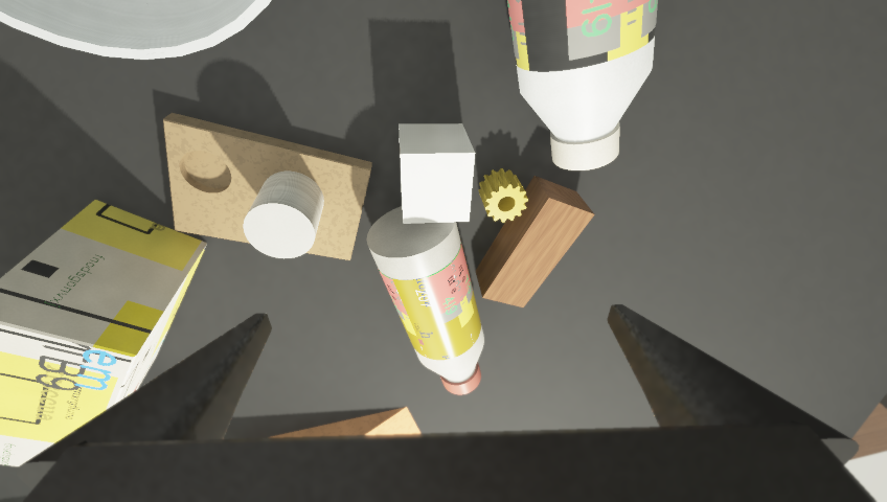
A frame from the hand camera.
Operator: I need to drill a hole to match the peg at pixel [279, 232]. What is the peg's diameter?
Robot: 3.1 cm.
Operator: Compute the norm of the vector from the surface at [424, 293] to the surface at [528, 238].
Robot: 6.6 cm.
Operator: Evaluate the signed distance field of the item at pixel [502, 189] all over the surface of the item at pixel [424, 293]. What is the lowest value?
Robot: 1.7 cm.
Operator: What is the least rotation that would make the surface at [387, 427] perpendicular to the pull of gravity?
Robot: 24°.
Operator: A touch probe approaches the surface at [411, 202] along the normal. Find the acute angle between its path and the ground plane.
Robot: 90°.
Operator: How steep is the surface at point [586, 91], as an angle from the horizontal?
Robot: 19°.
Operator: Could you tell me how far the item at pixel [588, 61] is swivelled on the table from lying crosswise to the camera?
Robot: 75°.
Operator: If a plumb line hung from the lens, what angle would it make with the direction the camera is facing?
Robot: 39°.
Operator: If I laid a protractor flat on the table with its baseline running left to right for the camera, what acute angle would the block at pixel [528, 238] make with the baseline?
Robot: 66°.
